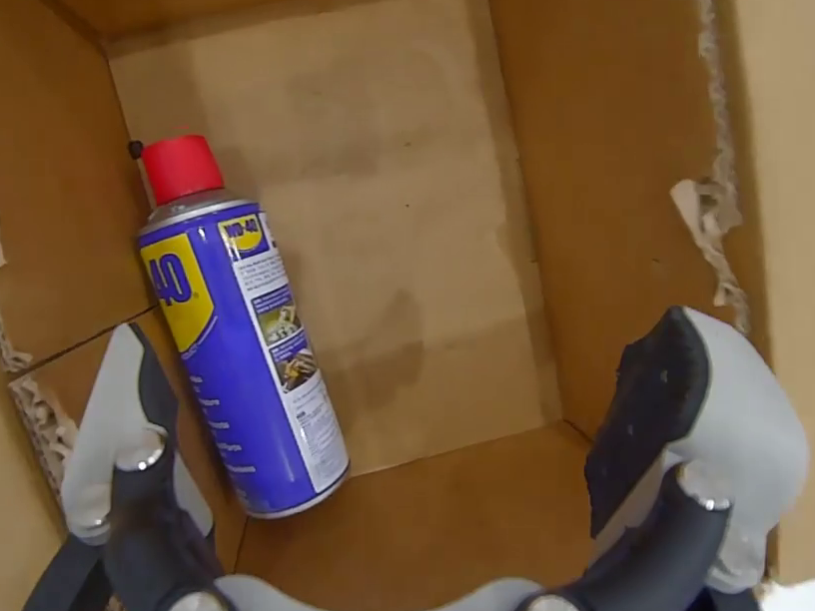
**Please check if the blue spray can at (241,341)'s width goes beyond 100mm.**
no

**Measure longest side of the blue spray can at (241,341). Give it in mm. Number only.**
194

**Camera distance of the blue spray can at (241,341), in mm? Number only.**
225

